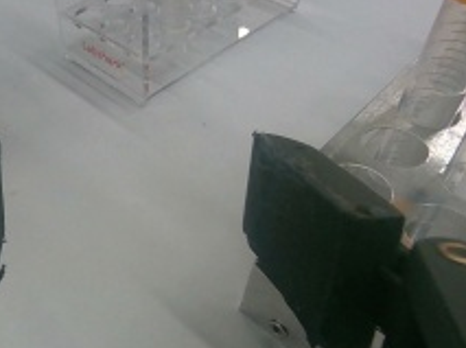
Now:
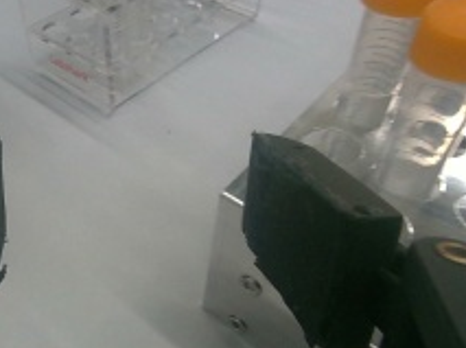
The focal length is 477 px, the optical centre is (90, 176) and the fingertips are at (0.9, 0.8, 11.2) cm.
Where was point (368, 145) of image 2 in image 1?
[435, 147]
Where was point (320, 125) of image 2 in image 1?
[379, 124]
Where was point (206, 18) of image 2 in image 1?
[245, 7]
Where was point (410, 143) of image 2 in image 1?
out of view
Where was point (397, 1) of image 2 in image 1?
out of view
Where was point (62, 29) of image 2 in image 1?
[95, 14]
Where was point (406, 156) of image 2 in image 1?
out of view
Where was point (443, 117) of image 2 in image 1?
out of view
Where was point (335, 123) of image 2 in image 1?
[396, 122]
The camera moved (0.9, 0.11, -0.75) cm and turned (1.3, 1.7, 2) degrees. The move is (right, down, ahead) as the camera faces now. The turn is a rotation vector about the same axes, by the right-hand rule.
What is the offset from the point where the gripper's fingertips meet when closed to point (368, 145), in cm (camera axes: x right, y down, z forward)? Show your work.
In image 1: (435, 147)
Lens distortion: small
Corrected for the turn = (435, 147) rotated by (-1.3, -1.7, -2) degrees = (412, 147)
Parallax in x = 412 − 368 = 44 px
Pixels from centre = 412 − 90 = 322 px
Depth = (focal length × move right − pixels from centre × move ahead) / parallax = (477 × 0.9 − 322 × (-0.75)) / 44 = (429.3 − (-241.5)) / 44 = 670.8 / 44 = 15.2 cm
Right of the camera = (x − centre x) × depth / focal length = (368 − 90) × 15.2 / 477 = 8.9 cm
Down from the camera = (y − centre y) × depth / focal length = (145 − 176) × 15.2 / 477 = -1.0 cm
From the fingertips = (right, down, depth) − fingertips = (8.9, -1.0, 15.2) − (0.9, 0.8, 11.2) = (8.0, -1.8, 4.0) cm
Between the fingers? no
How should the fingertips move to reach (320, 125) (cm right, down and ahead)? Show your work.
In image 1: (379, 124)
Lens distortion: small
Corrected for the turn = (379, 124) rotated by (-1.3, -1.7, -2) degrees = (358, 126)
Parallax in x = 358 − 320 = 38 px
Pixels from centre = 358 − 90 = 268 px
Depth = (focal length × move right − pixels from centre × move ahead) / parallax = (477 × 0.9 − 268 × (-0.75)) / 38 = (429.3 − (-201)) / 38 = 630.3 / 38 = 16.6 cm
Right of the camera = (x − centre x) × depth / focal length = (320 − 90) × 16.6 / 477 = 8.0 cm
Down from the camera = (y − centre y) × depth / focal length = (125 − 176) × 16.6 / 477 = -1.8 cm
From the fingertips = (right, down, depth) − fingertips = (8.0, -1.8, 16.6) − (0.9, 0.8, 11.2) = (7.1, -2.6, 5.4) cm
Between the fingers? no
